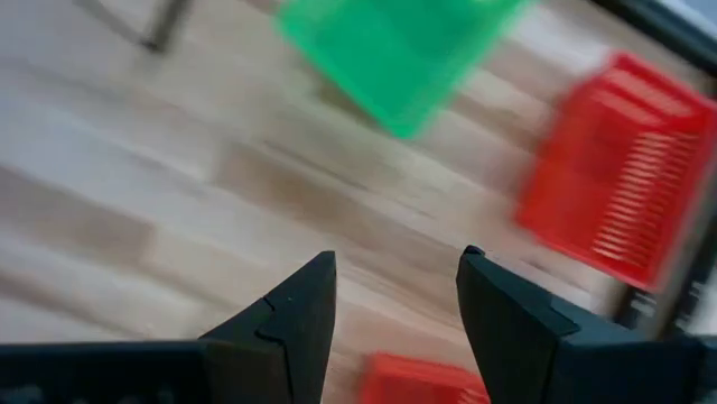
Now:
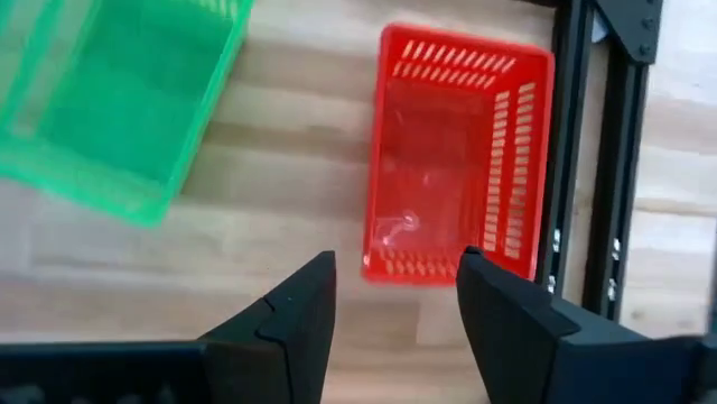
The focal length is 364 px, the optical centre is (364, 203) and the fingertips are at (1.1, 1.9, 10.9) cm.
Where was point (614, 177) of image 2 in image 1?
out of view
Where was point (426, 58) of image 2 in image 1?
[619, 86]
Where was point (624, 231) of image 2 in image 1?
[708, 277]
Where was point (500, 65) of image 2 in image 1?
[675, 110]
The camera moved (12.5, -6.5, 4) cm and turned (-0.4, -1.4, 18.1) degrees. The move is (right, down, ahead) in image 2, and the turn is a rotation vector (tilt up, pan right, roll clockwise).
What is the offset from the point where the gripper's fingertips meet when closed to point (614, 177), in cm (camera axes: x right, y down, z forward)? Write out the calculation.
Same point in image 1: out of view, so can't triangulate
Depth ≈ 28.8 cm
Right of the camera ≈ 20.0 cm
Down from the camera ≈ -2.0 cm
Offset = (right, down, depth) - fingertips = (20.0, -2.0, 28.8) - (1.1, 1.9, 10.9) = (18.9, -3.9, 17.9) cm
If I closed now, would that point be between the fingertips? no
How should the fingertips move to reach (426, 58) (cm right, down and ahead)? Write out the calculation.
Same point in image 1: (619, 86)
Lens distortion: small
Without the rotation = (619, 86) rotated by (0.4, 1.4, -18.1) degrees = (582, 5)
Parallax in x = 582 - 426 = 156 px
Pixels from centre = 582 - 364 = 218 px
Depth = (focal length * move right - pixels from centre * move ahead) / parallax = (364 * 12.5 - 218 * 4) / 156 = (4550 - 872) / 156 = 3678 / 156 = 23.6 cm
Right of the camera = (x - centre x) * depth / focal length = (426 - 364) * 23.6 / 364 = 4.0 cm
Down from the camera = (y - centre y) * depth / focal length = (58 - 203) * 23.6 / 364 = -9.4 cm
Offset = (right, down, depth) - fingertips = (4.0, -9.4, 23.6) - (1.1, 1.9, 10.9) = (2.9, -11.3, 12.7) cm
If I closed now, would that point be between the fingertips? no
